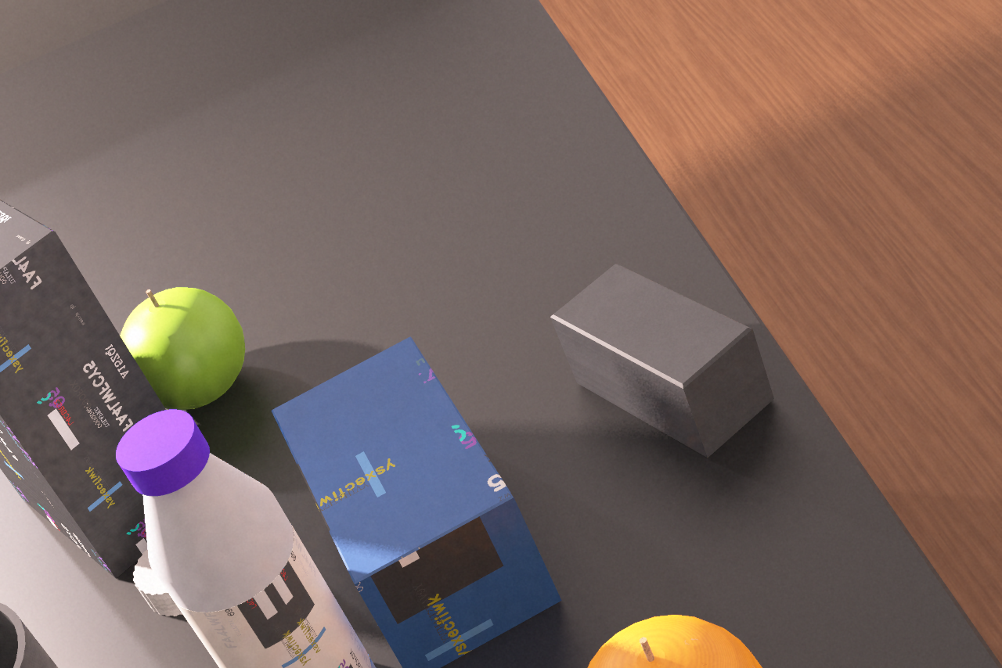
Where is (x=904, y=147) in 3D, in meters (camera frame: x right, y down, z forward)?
(0.472, -0.219, 1.989)

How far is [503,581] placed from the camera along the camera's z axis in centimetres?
67.7

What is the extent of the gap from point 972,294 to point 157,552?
1314 mm

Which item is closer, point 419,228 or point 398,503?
point 398,503

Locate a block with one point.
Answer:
(664, 358)

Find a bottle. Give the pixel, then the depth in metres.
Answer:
[232,555], 0.606 metres

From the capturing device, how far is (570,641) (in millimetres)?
678

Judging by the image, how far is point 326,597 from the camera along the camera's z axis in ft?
2.135

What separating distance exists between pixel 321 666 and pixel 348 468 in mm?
88

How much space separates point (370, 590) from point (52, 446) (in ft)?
0.600

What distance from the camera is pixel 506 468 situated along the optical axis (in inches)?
30.16

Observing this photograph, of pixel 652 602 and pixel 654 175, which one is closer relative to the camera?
pixel 652 602

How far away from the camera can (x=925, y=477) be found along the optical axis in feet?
5.257

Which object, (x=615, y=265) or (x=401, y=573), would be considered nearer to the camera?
(x=401, y=573)

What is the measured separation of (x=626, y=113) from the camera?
7.327 ft

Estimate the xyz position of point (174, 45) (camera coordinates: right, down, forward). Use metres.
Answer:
(-0.232, -0.205, 1.205)

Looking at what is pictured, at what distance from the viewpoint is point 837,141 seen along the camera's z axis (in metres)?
2.040

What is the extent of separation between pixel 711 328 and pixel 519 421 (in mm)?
112

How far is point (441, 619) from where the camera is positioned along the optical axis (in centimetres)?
67.5
